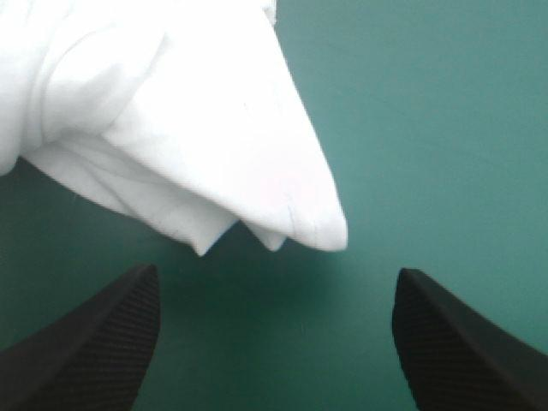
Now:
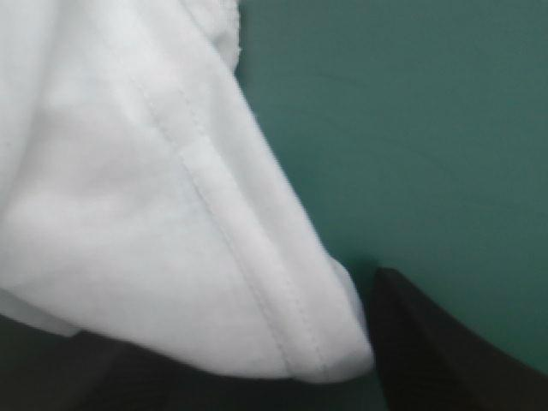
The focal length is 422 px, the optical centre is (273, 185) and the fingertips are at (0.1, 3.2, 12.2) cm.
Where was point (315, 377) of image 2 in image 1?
[308, 235]
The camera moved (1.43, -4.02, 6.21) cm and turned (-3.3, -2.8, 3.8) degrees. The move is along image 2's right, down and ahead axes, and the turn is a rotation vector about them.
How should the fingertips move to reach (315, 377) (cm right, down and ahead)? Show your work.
Match in image 1: (308, 235)
Lens distortion: small
Corrected for the turn = (308, 235) rotated by (3.3, 2.8, -3.8) degrees = (331, 208)
Disparity in y = 208 − 377 = -169 px
Pixels from centre = 208 − 185 = 23 px
Depth = (focal length × move down − pixels from centre × move ahead) ÷ disparity = (422 × (-4.02) − 23 × 6.21) ÷ (-169) = (-1696.44 − 142.83) ÷ (-169) = -1839.27 ÷ (-169) = 10.9 cm
Right of the camera = (x − centre x) × depth ÷ focal length = (315 − 273) × 10.9 ÷ 422 = 1.1 cm
Down from the camera = (y − centre y) × depth ÷ focal length = (377 − 185) × 10.9 ÷ 422 = 5.0 cm
Offset = (right, down, depth) − fingertips = (1.1, 5.0, 10.9) − (0.1, 3.2, 12.2) = (1.0, 1.8, -1.3) cm
Would closing now pinch that exact spot? maybe
